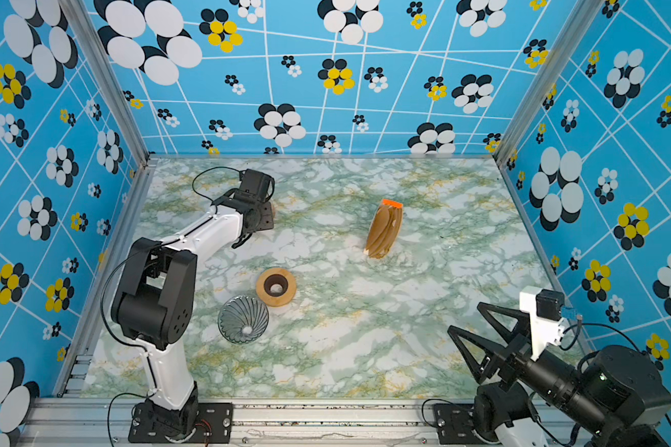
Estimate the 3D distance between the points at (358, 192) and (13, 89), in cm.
86.6
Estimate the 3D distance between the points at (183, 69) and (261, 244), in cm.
52.3
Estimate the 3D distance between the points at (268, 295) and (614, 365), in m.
0.64
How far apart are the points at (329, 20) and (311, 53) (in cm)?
9.9
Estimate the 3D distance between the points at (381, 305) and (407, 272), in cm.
12.1
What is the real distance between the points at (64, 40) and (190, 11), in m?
0.30
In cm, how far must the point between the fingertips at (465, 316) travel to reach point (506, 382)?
10.7
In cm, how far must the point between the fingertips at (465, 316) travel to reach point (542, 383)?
12.7
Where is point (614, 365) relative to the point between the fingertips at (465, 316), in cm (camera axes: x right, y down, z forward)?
9.5, -0.2, -17.0
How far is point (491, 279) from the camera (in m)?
0.96
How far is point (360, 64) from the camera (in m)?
1.02
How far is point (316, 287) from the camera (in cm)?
94.3
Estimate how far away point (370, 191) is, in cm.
113.9
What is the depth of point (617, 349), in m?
0.44
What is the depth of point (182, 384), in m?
0.64
